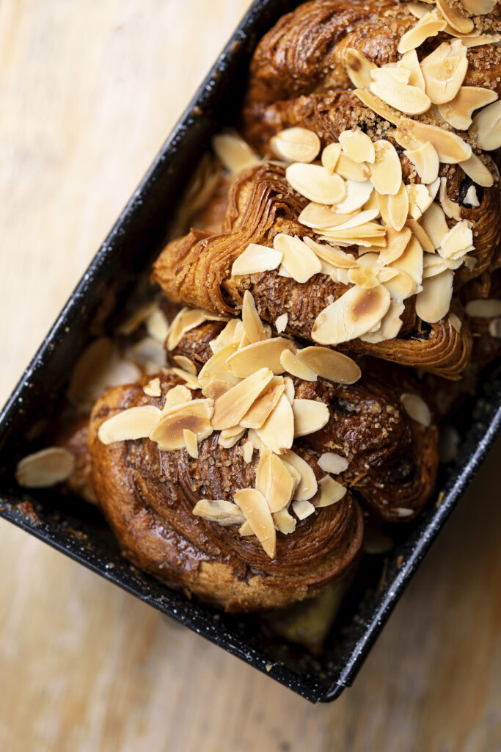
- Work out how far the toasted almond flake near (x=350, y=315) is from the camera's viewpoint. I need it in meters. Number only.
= 0.260
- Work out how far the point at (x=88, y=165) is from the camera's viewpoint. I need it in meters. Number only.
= 0.342
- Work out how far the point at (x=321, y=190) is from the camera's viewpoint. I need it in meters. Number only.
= 0.271
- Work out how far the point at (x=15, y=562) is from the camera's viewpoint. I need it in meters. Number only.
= 0.341
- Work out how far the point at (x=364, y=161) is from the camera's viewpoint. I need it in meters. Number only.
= 0.264
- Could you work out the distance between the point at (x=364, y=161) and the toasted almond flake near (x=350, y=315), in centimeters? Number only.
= 3.9
